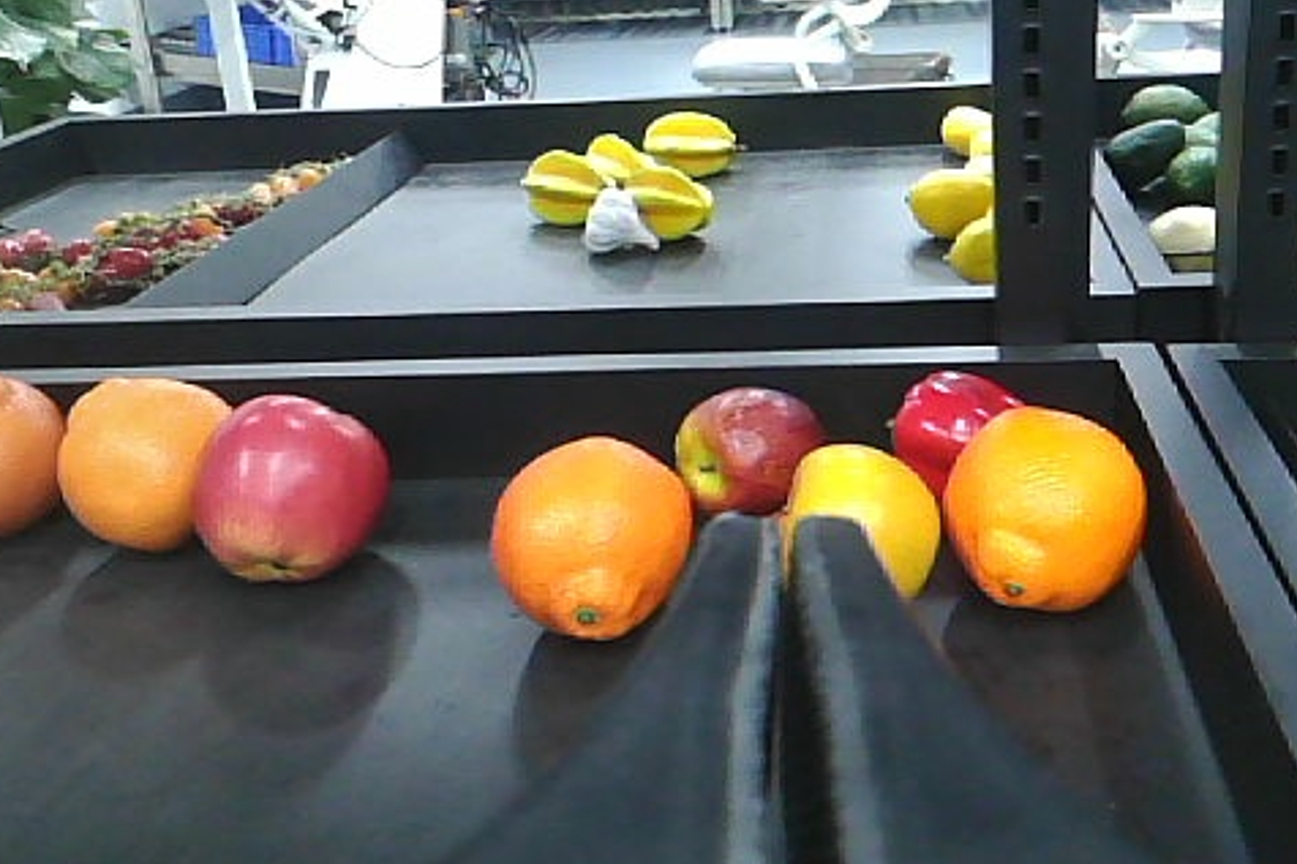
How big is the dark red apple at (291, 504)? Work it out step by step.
Real size ≈ 9.2 cm
Edges: (291, 396), (291, 579)
Size in the image = 579 − 396 = 183 px
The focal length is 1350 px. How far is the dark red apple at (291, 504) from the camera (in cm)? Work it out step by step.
Distance = focal length × real size / size in the image = 1350 × 9.2 / 183 = 67.9 cm
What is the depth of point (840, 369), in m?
0.777
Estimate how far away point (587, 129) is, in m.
1.564
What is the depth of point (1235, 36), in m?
0.741
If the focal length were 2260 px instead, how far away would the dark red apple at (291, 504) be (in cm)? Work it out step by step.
Distance = focal length × real size / size in the image = 2260 × 9.2 / 183 = 113.6 cm
